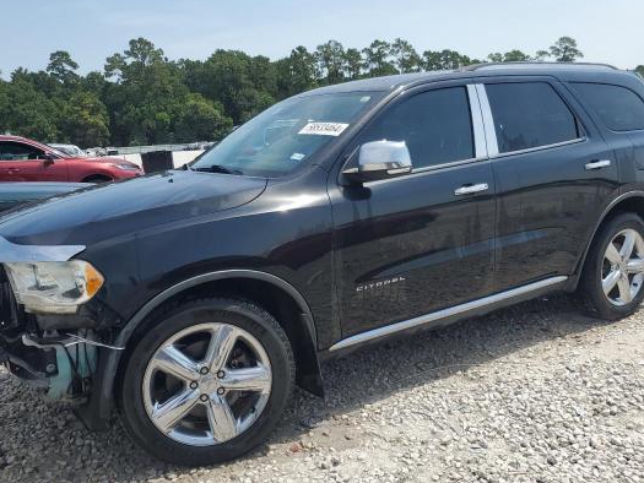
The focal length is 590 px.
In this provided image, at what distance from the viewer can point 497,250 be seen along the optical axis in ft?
12.1

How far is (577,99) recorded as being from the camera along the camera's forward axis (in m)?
4.27

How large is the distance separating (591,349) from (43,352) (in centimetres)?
332

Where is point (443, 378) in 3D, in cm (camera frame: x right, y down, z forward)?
(75, 85, 365)

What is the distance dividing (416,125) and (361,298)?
3.62ft

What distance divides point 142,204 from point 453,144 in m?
1.86

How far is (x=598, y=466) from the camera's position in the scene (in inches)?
105

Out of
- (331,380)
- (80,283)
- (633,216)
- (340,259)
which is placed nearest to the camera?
(80,283)

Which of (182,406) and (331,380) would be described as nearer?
(182,406)

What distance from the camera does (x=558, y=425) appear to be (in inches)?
120

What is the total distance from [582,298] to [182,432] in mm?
3153

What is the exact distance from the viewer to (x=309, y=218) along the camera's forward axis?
3003 mm

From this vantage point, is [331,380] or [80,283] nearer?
[80,283]

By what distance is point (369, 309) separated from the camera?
10.6 feet

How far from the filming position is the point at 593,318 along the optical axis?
14.7 ft

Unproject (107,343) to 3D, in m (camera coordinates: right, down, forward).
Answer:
(-0.94, 0.45, 2.60)

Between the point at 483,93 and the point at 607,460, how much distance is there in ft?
7.43

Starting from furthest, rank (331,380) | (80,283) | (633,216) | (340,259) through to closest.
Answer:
1. (633,216)
2. (331,380)
3. (340,259)
4. (80,283)

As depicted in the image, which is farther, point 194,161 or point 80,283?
point 194,161

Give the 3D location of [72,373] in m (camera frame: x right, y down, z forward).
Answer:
(-1.09, 0.58, 2.59)

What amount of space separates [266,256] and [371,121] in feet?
3.38

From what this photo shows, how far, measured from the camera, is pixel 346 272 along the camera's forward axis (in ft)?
10.2

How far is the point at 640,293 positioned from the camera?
4530mm
